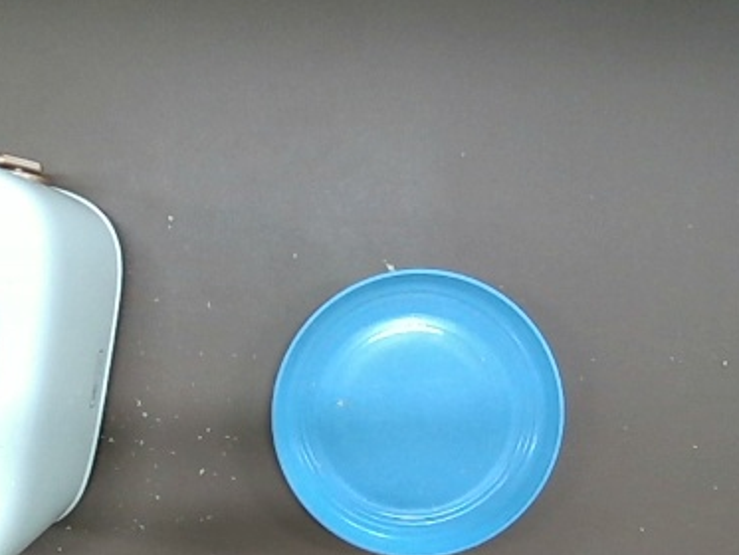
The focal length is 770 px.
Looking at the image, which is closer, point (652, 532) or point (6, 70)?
point (6, 70)

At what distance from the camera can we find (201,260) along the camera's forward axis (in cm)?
52.7

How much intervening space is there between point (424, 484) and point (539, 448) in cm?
8.3

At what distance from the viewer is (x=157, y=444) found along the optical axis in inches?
20.47

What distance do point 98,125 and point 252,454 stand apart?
0.249 metres

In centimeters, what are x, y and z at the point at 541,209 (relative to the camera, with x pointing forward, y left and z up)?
(55.5, -12.0, 4.6)

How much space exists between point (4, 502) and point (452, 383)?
29.9cm

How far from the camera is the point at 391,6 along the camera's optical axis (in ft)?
1.792

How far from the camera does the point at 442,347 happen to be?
535 millimetres

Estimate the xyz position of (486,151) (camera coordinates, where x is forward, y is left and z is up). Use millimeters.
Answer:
(552, -80, 86)

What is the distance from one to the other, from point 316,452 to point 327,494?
0.098ft

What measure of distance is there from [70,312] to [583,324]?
1.146 ft

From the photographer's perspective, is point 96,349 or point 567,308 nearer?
point 96,349

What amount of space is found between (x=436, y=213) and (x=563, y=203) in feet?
0.295

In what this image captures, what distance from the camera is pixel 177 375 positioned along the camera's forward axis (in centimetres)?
52.3

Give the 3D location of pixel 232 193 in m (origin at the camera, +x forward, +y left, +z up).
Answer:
(0.530, 0.094, 0.057)

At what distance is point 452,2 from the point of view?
1.808 feet

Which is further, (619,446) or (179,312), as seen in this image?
(619,446)

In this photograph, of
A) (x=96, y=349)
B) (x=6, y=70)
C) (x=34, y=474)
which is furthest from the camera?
(x=6, y=70)

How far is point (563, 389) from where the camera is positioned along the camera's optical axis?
0.554 meters

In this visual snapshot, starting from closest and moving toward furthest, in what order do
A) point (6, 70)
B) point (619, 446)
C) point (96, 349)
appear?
point (96, 349)
point (6, 70)
point (619, 446)

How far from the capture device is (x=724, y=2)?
1.879ft

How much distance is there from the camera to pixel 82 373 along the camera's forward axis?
441 millimetres
